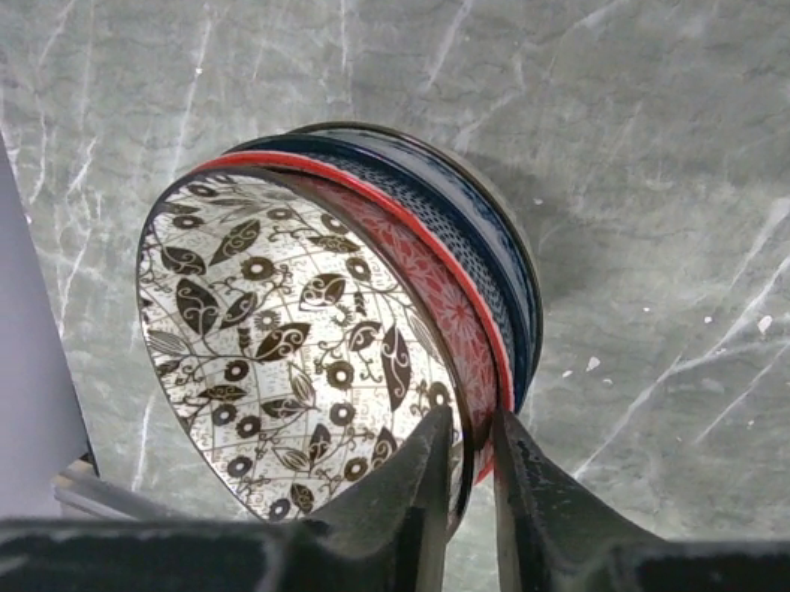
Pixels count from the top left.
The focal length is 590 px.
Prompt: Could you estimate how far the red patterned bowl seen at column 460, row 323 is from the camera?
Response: about 13.3 cm

